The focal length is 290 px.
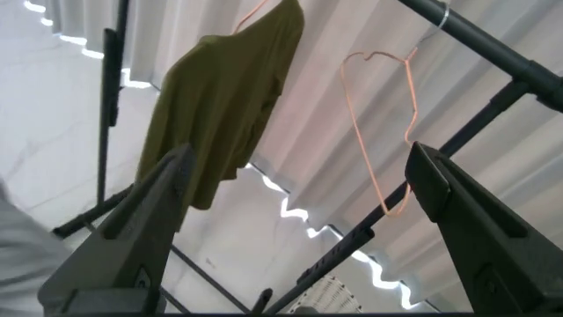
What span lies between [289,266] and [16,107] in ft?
4.620

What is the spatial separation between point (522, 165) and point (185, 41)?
155.7 centimetres

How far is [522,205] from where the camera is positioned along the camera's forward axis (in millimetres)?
1029

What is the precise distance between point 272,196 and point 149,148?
1.077 meters

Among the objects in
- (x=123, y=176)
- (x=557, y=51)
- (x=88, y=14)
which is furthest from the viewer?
(x=88, y=14)

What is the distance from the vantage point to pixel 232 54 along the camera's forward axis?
0.516m

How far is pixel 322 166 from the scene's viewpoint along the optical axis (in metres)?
1.316

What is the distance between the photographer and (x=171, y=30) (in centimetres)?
149.2

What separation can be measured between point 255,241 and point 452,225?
119.2 centimetres

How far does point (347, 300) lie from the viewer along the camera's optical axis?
808mm

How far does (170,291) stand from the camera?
3.314 ft

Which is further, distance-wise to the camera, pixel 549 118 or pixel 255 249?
pixel 255 249

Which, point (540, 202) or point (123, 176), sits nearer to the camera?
point (540, 202)

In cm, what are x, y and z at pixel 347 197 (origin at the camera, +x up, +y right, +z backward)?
(-18.6, 31.7, -132.7)

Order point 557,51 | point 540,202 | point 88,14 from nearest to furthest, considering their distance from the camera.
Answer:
point 557,51, point 540,202, point 88,14

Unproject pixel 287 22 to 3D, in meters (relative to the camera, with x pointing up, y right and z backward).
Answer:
(0.271, 0.016, -0.569)

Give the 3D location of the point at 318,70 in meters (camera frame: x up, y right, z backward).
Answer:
(0.373, 0.167, -1.223)

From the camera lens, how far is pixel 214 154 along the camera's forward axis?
0.682 metres

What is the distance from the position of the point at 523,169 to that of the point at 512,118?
18.7 centimetres

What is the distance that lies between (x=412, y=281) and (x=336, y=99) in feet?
3.310

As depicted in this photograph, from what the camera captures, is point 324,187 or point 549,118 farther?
point 324,187

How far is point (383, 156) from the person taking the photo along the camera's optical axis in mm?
1187

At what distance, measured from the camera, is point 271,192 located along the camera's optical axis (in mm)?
1553
